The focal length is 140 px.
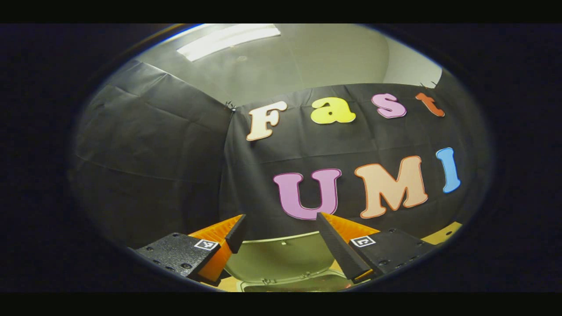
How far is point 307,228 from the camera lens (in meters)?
0.581

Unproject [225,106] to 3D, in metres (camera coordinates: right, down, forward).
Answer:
(-0.454, -0.490, 0.986)

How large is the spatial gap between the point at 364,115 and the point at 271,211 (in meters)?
0.755

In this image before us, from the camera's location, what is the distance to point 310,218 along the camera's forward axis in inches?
22.71

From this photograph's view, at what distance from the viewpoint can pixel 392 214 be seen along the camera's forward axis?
1.371 feet

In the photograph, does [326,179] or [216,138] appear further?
[216,138]

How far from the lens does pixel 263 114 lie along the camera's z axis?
891mm

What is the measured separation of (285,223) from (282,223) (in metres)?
0.017

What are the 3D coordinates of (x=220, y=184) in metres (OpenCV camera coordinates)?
(-0.380, 0.175, 0.796)

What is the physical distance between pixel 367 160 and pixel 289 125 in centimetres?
47.1

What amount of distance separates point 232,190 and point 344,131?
72.6 centimetres

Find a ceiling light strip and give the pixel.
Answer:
[228,41]

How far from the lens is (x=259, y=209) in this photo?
2.243 feet

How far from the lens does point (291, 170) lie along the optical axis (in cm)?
65.3

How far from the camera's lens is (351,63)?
1.339 metres

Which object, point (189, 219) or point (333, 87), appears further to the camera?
point (333, 87)

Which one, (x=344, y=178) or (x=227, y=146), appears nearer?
(x=344, y=178)

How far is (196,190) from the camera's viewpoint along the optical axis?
631mm
